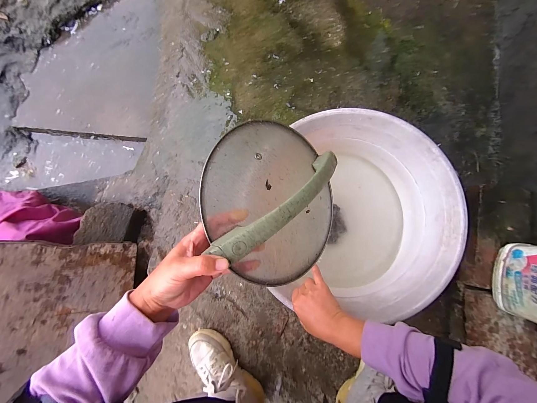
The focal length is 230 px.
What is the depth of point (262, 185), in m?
0.297
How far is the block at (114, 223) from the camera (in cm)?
67.9
